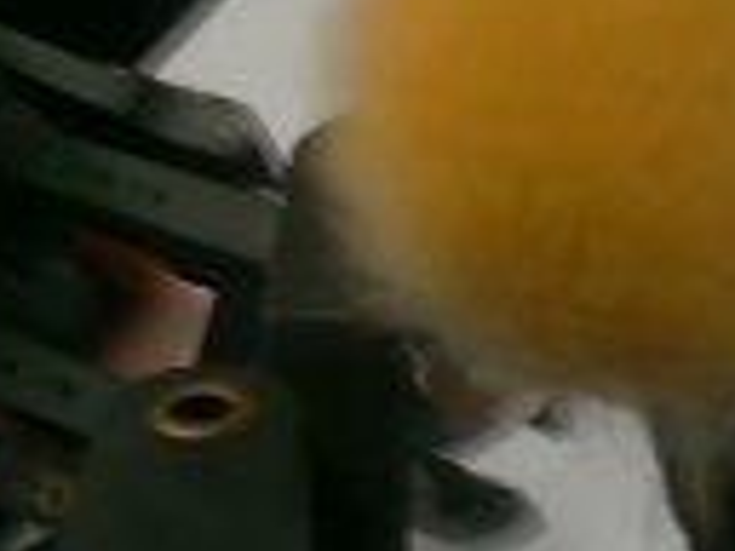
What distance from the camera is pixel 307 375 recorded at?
0.256 ft

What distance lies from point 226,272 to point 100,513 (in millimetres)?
128

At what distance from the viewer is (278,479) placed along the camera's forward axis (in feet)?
0.219

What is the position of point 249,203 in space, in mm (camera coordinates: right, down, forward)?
(-18, -11, 191)

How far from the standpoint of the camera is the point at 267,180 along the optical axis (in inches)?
7.89

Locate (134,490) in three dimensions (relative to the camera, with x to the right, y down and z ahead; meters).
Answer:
(-0.012, 0.011, 0.067)

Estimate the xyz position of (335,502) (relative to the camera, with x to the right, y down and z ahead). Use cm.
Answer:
(-0.2, 1.4, 8.1)

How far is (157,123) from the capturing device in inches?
7.87

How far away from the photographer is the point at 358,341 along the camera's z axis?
76 mm

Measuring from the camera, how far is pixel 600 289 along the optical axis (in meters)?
0.066

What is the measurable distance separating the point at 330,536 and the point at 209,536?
0.064ft

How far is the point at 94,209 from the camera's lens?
0.197m

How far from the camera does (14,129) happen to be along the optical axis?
0.202 meters

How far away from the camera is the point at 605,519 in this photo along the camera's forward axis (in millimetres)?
255
